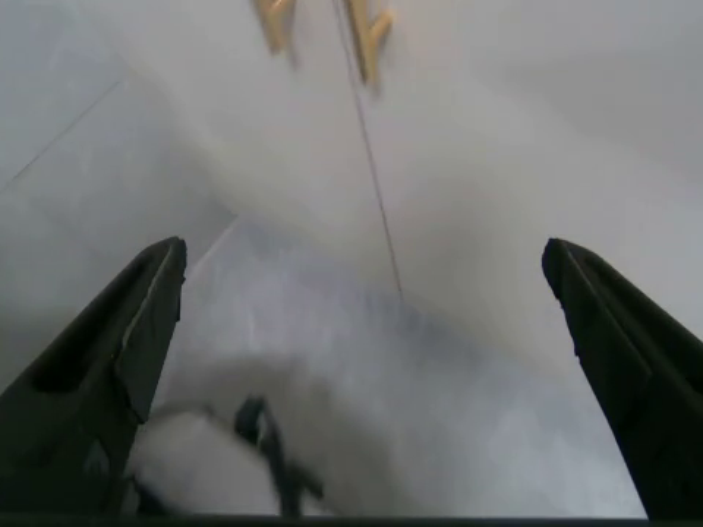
> Depth to the spot at pixel column 623, row 242, please.
(1) 0.172 m
(2) 0.312 m
2
> Answer this for the image: the spot at pixel column 44, row 277 closer to the camera than the spot at pixel column 46, row 41?
(1) No
(2) Yes
1
> how far away is the spot at pixel column 522, row 271 from the camera in this shot
(1) 1.900 m
(2) 0.419 m
(3) 0.693 m
(4) 1.147 m
2
> Estimate the distance between the camera and the spot at pixel column 699, row 406.
(1) 0.053 m
(2) 0.112 m
(3) 0.077 m
3
